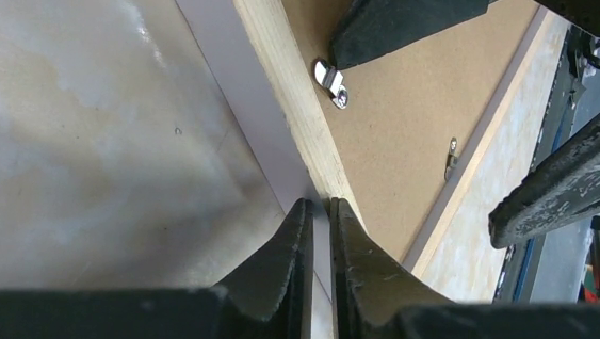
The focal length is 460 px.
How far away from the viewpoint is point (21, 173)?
0.318ft

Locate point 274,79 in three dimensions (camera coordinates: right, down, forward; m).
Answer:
(-0.007, -0.024, 0.120)

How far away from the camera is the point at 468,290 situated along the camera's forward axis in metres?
0.345

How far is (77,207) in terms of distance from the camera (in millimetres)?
107

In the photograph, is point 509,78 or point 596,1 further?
point 509,78

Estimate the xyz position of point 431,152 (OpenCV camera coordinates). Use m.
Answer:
(0.065, -0.008, 0.224)

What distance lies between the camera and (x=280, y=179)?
14.9cm

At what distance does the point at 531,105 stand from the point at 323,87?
338 mm

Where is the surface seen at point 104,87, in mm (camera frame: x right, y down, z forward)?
(-45, -19, 107)

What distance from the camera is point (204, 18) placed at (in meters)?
0.115

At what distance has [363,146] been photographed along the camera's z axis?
0.177 m

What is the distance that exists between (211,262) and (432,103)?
133mm

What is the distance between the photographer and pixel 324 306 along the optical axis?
0.191 meters

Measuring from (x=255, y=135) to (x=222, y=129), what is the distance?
0.033ft

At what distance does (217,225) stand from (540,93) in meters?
0.408

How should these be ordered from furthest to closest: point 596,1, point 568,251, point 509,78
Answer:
point 568,251, point 509,78, point 596,1

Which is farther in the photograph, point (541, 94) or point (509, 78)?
point (541, 94)

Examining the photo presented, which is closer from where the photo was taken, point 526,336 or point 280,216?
point 526,336

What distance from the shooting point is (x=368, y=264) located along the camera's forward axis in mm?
94

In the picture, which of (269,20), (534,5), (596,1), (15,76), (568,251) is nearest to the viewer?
(15,76)

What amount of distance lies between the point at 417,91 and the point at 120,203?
0.139 metres

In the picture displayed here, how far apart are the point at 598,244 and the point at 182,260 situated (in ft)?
3.390

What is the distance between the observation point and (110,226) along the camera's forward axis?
114 millimetres
